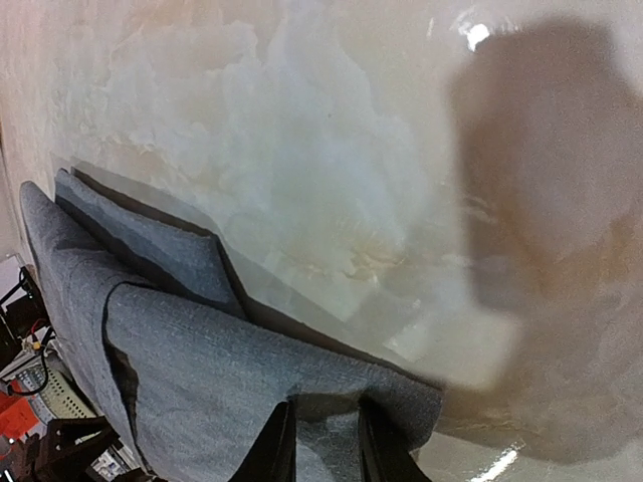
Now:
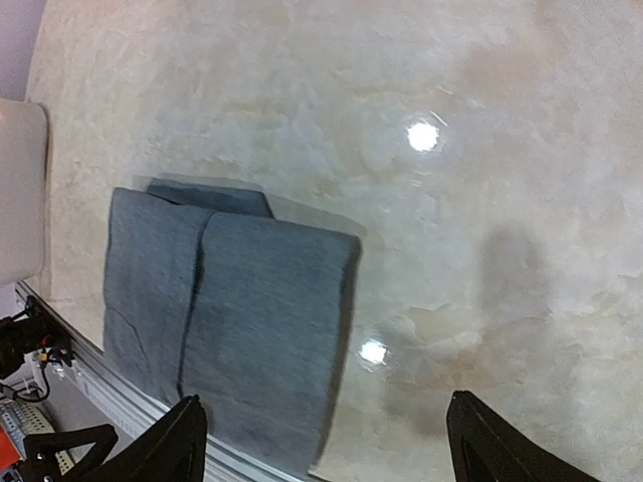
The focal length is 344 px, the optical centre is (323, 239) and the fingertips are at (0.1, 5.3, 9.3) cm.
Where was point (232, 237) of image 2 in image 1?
[159, 355]
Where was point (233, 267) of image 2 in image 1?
[180, 388]
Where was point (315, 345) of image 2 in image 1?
out of view
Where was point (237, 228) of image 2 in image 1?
[162, 343]
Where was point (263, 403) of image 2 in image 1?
out of view
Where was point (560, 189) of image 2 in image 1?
out of view
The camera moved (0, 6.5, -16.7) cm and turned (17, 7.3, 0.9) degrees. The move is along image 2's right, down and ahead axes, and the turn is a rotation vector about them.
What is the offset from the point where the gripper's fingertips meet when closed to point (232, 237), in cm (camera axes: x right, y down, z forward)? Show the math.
Same point in image 1: (159, 355)
Lens distortion: significant, but it mostly cancels in the depth
With the camera's turn undone = (159, 355) rotated by (-17, -7.3, -0.9) degrees = (68, 506)
Shift in y = 506 − 237 = 269 px
Pixels from centre = 506 − 239 = 267 px
Depth = (focal length × move down − pixels from centre × move ahead) / shift = (344 × 6.5 − 267 × (-16.7)) / 269 = (2236 − (-4458.9)) / 269 = 6694.9 / 269 = 24.9 cm
Right of the camera = (x − centre x) × depth / focal length = (232 − 323) × 24.9 / 344 = -6.6 cm
Down from the camera = (y − centre y) × depth / focal length = (237 − 239) × 24.9 / 344 = -0.1 cm
From the fingertips = (right, down, depth) − fingertips = (-6.6, -0.1, 24.9) − (0.1, 5.3, 9.3) = (-6.7, -5.4, 15.6) cm
Between the fingers? no
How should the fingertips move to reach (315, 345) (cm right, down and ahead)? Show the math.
Same point in image 1: out of view, so can't triangulate
Depth by eye ≈ 23.4 cm
Right of the camera ≈ -0.5 cm
Down from the camera ≈ 7.5 cm
From the fingertips = (right, down, depth) − fingertips = (-0.5, 7.5, 23.4) − (0.1, 5.3, 9.3) = (-0.6, 2.2, 14.1) cm
Between the fingers? no
